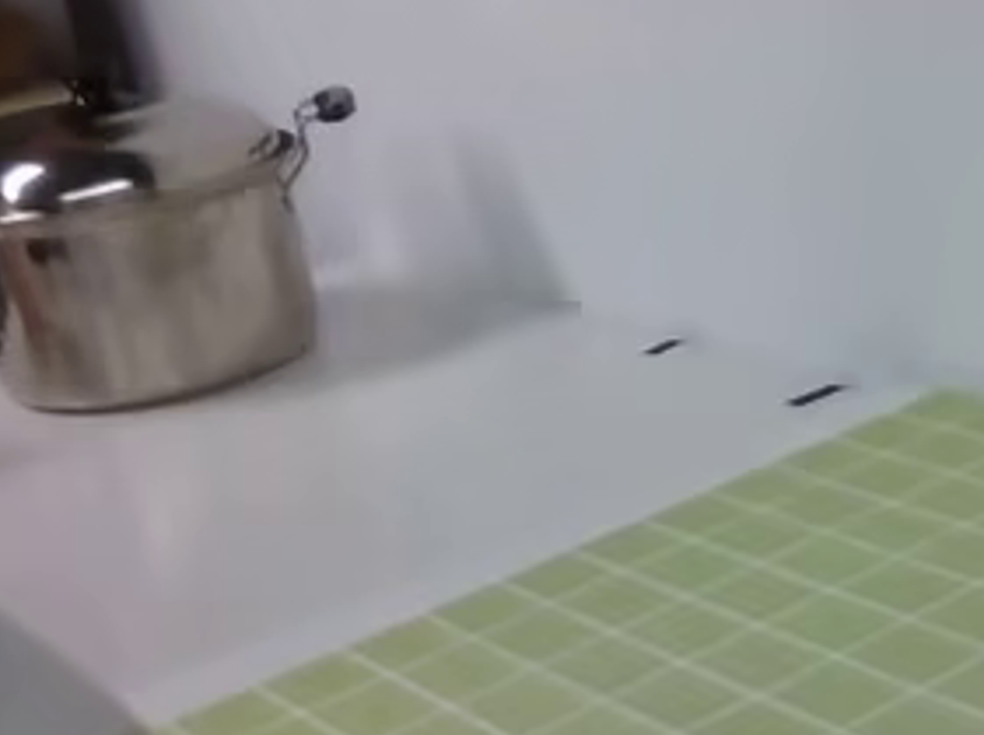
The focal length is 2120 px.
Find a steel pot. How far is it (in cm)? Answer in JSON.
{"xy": [124, 239], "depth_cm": 125.9}
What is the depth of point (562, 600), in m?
0.914
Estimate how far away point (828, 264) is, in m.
1.134
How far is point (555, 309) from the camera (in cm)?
134.6
